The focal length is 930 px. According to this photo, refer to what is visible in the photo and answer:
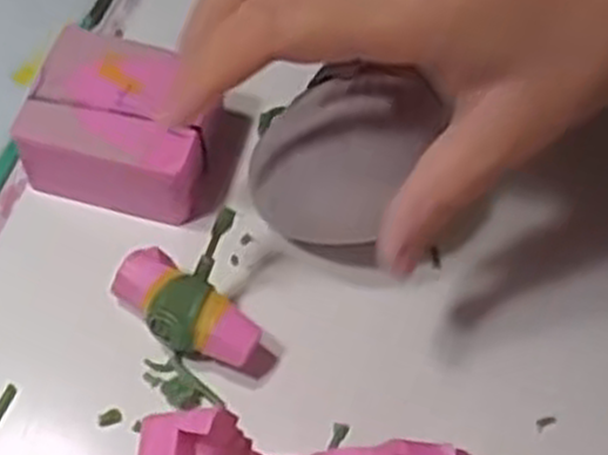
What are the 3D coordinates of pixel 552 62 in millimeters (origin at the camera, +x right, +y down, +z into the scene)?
(69, -46, 273)

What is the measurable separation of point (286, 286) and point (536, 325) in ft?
0.306

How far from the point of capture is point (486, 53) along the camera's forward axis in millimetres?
271

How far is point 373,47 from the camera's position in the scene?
0.272 meters

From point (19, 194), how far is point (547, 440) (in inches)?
8.78

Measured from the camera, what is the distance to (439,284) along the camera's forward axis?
0.358 m

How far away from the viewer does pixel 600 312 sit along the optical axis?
1.156 ft

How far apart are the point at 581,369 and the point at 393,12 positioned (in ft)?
0.505

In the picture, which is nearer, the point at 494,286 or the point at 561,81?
the point at 561,81

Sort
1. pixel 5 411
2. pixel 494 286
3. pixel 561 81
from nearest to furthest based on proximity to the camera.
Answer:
pixel 561 81
pixel 5 411
pixel 494 286

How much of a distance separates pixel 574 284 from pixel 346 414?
0.102 metres

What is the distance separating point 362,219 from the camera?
32.7cm

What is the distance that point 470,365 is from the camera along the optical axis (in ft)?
1.120

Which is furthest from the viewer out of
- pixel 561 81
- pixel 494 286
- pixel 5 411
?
pixel 494 286

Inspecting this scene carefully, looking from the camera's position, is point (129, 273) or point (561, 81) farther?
point (129, 273)

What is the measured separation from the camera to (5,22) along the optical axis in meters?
0.401

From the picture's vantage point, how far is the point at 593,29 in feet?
0.889

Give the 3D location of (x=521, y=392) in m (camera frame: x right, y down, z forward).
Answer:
(0.078, 0.060, 0.338)

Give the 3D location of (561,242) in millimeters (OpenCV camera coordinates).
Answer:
(100, 6, 372)

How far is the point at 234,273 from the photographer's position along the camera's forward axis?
14.04 inches

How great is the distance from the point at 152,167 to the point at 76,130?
32mm

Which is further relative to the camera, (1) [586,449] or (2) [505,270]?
(2) [505,270]
